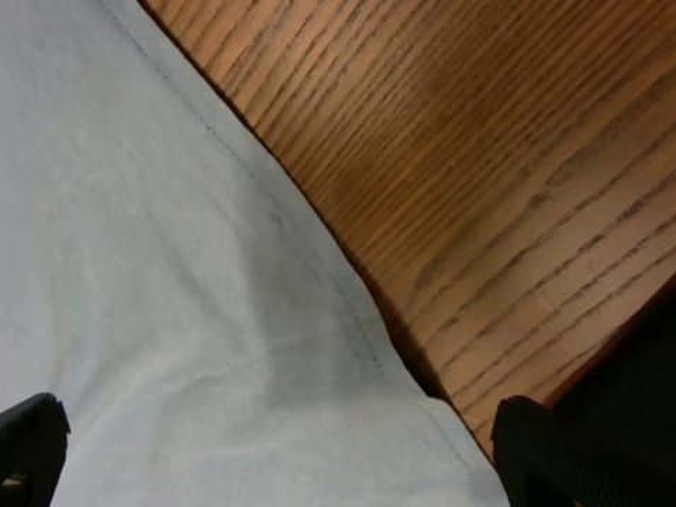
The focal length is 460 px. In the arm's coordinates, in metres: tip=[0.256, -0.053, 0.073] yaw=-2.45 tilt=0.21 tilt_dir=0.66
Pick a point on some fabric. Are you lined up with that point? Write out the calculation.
Fabric: at (88, 255)
Spot straight below the gripper: (328, 255)
Error right in the image ≈ -0.103 m
Error up in the image ≈ -0.012 m
Image right, in the arm's axes = (cos(yaw), sin(yaw)) = (cos(-2.45), sin(-2.45)) = (-0.770, -0.638)
Image up, in the arm's axes = (-sin(yaw), cos(yaw)) = (0.638, -0.770)
Move = error right × image right + error up × image up = -0.103 × (-0.770, -0.638) + (-0.012) × (0.638, -0.770) = (0.072, 0.075) m
New position = tip + move = (0.256, -0.053) + (0.072, 0.075) = (0.328, 0.022) m
Distance to move = √(0.072² + 0.075²) = 0.104 m
Lined up (within 0.02 m)? 0.104 ≥ 0.02, so no
